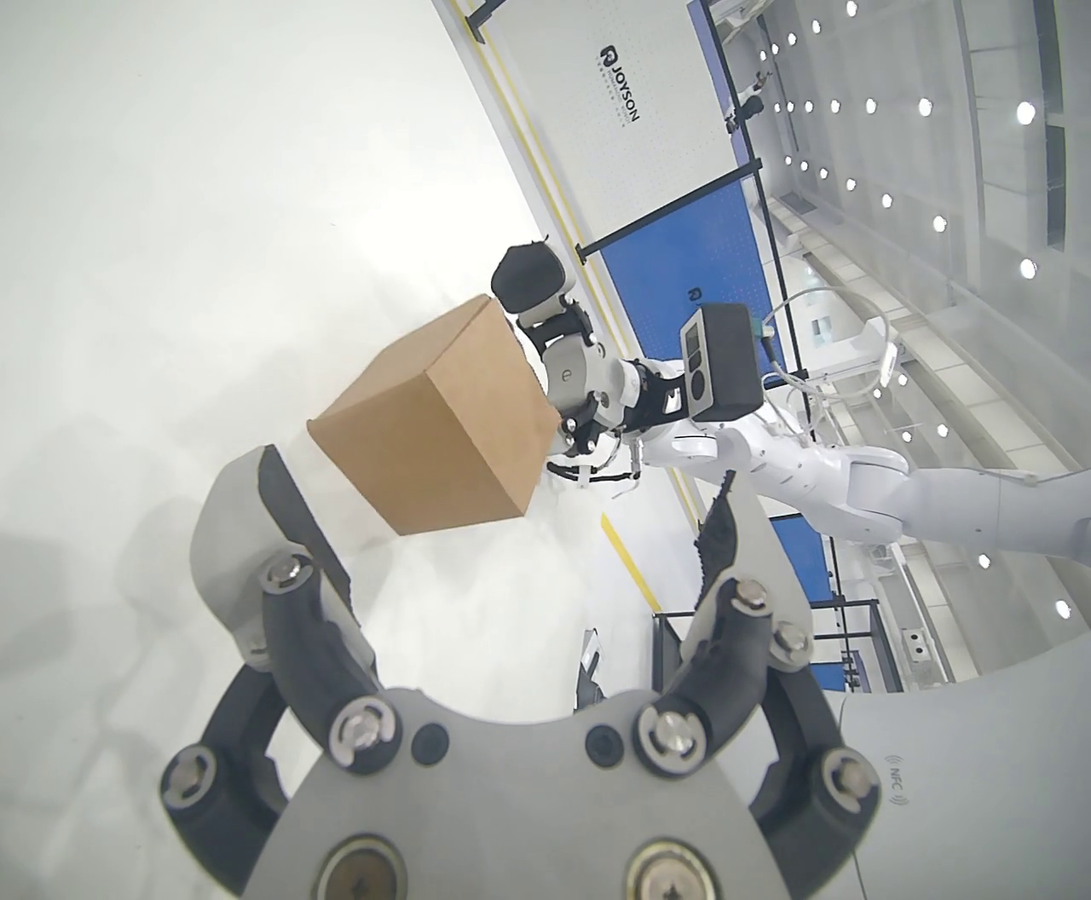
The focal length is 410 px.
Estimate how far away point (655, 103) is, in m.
2.199
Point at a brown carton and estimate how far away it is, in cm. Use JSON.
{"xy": [445, 429], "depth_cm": 17.0}
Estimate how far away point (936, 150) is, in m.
4.143
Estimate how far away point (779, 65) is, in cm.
474.9
